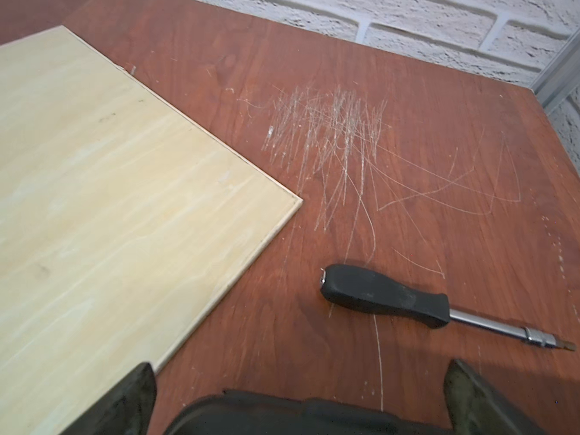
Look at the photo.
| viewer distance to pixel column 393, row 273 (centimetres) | 21 |
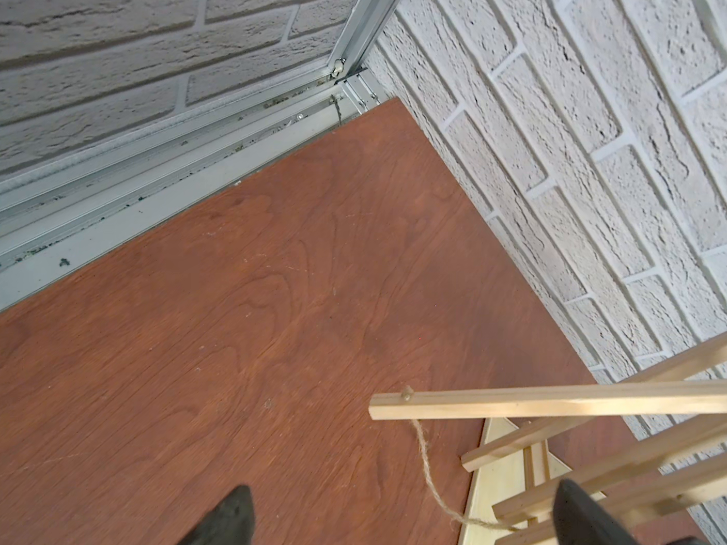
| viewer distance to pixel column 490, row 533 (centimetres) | 34 |
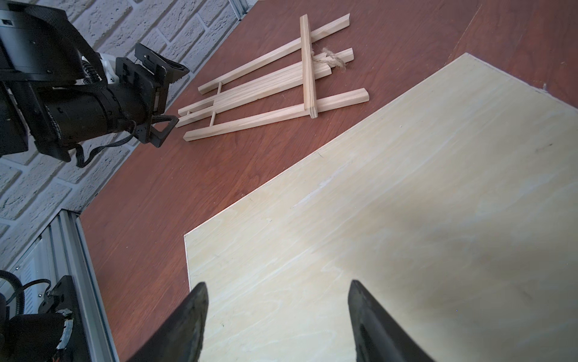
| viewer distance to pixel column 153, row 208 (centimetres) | 37 |
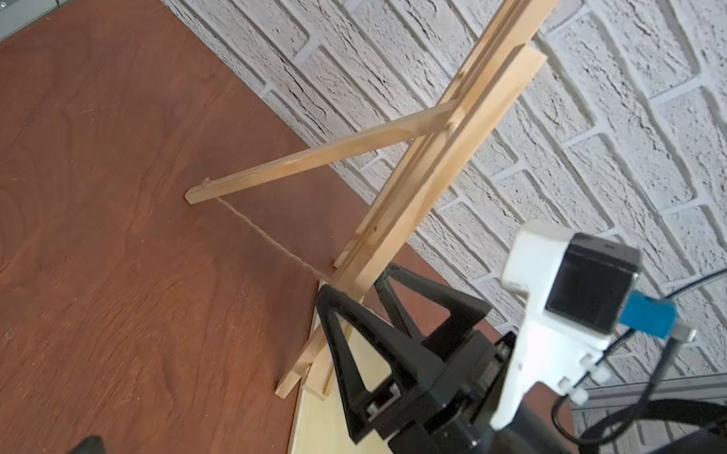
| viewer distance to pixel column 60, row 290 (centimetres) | 27 |
